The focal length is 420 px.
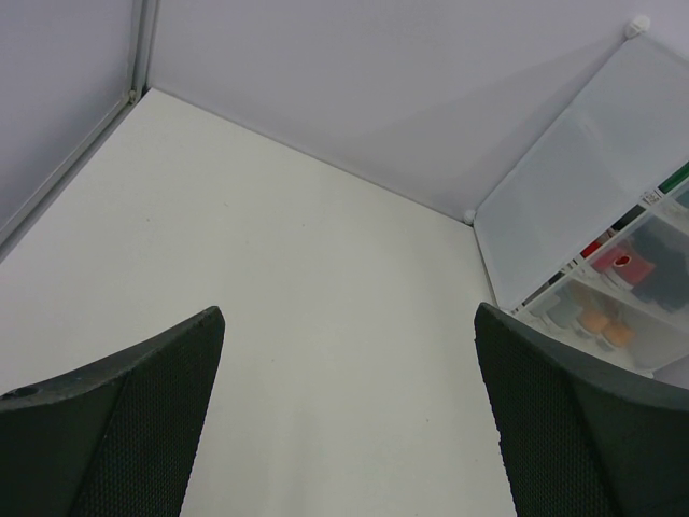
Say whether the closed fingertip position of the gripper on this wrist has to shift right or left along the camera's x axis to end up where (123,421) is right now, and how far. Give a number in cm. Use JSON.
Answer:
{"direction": "left", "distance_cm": 4.4}

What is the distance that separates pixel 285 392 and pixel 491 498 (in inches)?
11.93

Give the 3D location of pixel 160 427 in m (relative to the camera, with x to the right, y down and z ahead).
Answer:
(-0.045, 0.040, 0.100)

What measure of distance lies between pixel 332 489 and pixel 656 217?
597 millimetres

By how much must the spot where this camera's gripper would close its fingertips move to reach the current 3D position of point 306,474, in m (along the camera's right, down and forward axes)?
(-0.046, 0.214, 0.306)

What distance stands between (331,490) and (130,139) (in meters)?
0.581

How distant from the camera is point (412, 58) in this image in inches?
29.26

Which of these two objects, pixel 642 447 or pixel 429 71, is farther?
pixel 429 71

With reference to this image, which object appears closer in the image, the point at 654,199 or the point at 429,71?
the point at 654,199

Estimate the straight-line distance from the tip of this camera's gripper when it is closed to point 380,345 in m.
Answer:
0.486

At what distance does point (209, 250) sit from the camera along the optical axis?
0.589 m

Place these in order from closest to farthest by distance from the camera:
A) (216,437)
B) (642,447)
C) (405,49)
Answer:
(642,447)
(216,437)
(405,49)

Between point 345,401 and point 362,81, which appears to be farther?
point 362,81

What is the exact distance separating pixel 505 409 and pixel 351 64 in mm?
746

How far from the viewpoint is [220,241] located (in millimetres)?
606

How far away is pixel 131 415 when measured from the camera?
0.287 feet

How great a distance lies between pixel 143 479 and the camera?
0.092 meters

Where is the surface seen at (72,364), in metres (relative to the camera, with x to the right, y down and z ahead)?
(-0.279, 0.105, 0.419)

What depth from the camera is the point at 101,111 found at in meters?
0.677

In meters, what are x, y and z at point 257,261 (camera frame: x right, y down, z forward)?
(-0.135, 0.001, 0.615)

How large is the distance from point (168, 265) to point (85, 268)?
92 mm

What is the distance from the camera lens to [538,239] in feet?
2.439

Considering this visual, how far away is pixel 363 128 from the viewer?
835 millimetres

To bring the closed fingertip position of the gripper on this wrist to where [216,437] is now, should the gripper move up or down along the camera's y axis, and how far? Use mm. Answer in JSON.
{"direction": "down", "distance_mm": 167}

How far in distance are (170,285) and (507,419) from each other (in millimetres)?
490

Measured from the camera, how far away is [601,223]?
0.630m

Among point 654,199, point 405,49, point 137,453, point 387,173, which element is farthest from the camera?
point 387,173
